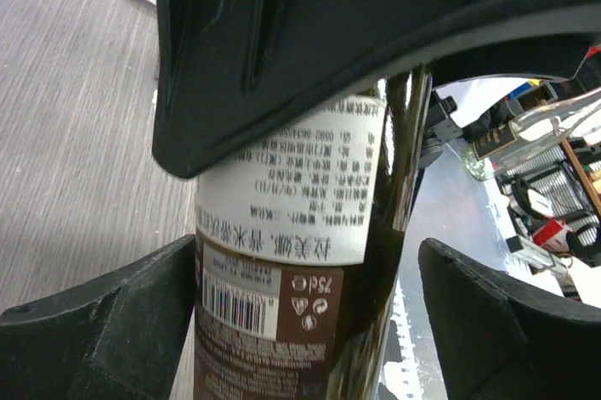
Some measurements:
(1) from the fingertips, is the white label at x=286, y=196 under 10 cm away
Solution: Yes.
